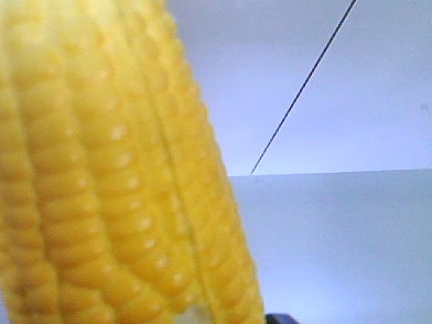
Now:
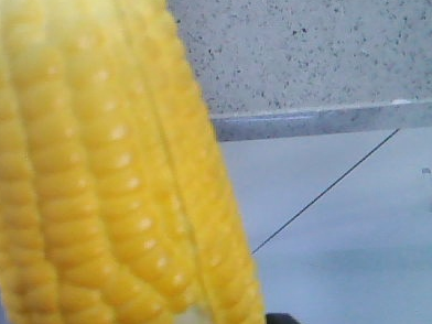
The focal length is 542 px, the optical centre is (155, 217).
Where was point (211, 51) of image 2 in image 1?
out of view
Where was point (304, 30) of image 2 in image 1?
out of view
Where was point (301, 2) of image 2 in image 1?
out of view
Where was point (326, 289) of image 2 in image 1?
[323, 215]
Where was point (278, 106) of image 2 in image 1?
out of view
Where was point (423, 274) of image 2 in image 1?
[417, 203]
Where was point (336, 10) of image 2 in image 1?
out of view
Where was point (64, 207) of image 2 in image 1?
moved
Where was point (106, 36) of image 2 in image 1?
moved
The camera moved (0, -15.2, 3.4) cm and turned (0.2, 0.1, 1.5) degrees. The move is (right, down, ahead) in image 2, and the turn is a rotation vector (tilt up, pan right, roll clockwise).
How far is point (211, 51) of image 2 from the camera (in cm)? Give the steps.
In image 1: out of view, so can't triangulate
Depth by eye ~ 30.7 cm
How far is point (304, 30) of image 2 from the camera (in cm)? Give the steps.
In image 1: out of view, so can't triangulate
Depth by eye ~ 30.9 cm
